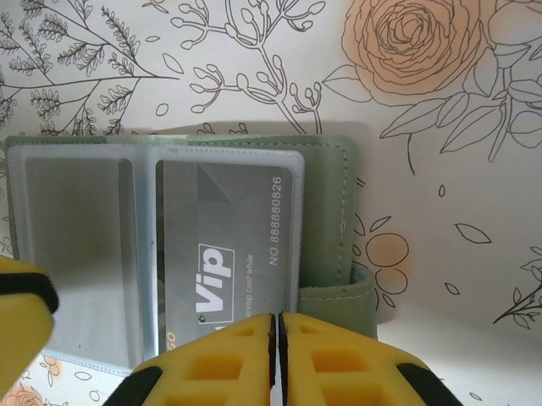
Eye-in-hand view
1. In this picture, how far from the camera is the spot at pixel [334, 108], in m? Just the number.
0.103
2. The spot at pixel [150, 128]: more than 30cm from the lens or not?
no
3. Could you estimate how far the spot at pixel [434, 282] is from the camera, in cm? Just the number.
10.0
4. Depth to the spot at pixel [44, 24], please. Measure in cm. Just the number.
14.1
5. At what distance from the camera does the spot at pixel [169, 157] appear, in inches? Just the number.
4.6
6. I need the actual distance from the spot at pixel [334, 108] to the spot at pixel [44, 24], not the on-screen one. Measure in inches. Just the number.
5.2
